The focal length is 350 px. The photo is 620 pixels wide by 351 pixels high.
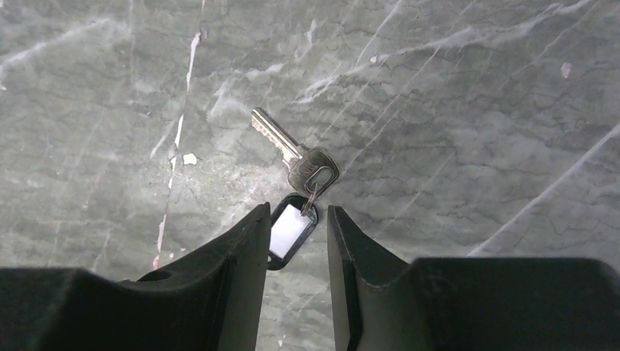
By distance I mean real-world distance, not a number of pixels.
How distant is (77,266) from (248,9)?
187 mm

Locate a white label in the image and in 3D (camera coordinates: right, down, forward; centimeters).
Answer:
[290, 230], at (-1.0, 2.8, 18.0)

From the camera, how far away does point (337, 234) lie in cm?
10.4

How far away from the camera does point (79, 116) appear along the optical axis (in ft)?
0.61

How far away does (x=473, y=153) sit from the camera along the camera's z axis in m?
0.16

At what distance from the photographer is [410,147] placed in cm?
16.1

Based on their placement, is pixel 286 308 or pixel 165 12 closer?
pixel 165 12

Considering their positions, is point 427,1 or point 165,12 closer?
point 427,1

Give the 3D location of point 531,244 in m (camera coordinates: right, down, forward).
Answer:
(0.105, 0.033, 0.163)

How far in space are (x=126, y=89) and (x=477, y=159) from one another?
0.18 m

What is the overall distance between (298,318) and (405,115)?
12.7cm

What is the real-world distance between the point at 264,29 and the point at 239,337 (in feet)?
0.42

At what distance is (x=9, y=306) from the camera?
3.2cm

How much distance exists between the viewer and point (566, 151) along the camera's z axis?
0.15 m

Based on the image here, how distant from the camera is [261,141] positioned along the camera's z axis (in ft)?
0.57

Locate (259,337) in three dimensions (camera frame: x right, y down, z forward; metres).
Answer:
(-0.030, 0.096, 0.207)

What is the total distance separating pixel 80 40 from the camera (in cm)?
17.5

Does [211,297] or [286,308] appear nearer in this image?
[211,297]
